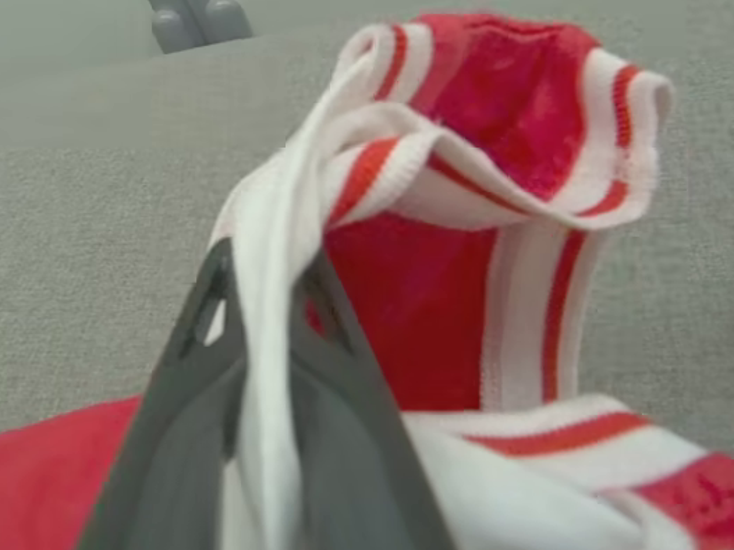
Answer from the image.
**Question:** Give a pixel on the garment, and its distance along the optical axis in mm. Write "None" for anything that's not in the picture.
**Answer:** (465, 259), 128 millimetres

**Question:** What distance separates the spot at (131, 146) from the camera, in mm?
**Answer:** 347 millimetres

